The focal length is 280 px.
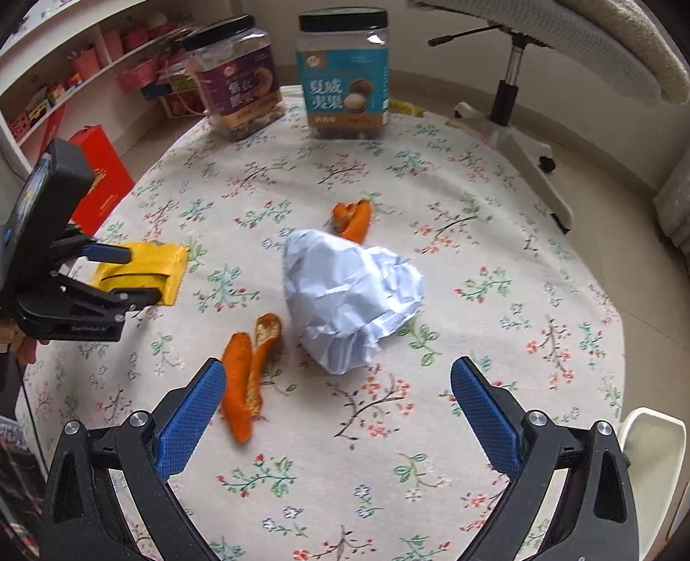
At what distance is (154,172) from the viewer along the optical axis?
31.0cm

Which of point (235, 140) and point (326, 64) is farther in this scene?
point (235, 140)

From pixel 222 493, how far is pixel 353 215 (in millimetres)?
230

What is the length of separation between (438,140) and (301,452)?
1.128ft

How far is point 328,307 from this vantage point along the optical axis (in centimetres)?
13.5

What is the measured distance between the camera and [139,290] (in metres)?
0.178

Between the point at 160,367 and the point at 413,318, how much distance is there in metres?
0.198

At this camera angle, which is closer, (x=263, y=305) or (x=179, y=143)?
(x=263, y=305)

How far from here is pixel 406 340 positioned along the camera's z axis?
0.184 metres

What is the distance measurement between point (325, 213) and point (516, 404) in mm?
213

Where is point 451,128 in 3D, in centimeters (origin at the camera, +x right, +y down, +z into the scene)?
(14.3, -20.2, 31.0)

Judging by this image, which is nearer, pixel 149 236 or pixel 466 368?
pixel 466 368

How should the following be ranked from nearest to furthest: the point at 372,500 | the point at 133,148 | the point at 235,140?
the point at 372,500
the point at 235,140
the point at 133,148

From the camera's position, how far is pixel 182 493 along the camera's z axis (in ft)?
0.415

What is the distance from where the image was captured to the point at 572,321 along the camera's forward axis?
0.593ft

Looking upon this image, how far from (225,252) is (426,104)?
1.024m

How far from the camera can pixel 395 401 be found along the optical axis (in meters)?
0.164

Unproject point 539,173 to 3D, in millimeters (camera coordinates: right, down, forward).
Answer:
(465, -257, 504)

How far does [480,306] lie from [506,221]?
94 millimetres

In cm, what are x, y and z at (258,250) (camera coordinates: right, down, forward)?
(-7.3, -2.6, 22.6)

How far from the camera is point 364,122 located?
0.910 feet

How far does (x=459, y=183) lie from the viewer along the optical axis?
0.814 ft

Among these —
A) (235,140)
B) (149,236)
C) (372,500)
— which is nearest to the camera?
(372,500)
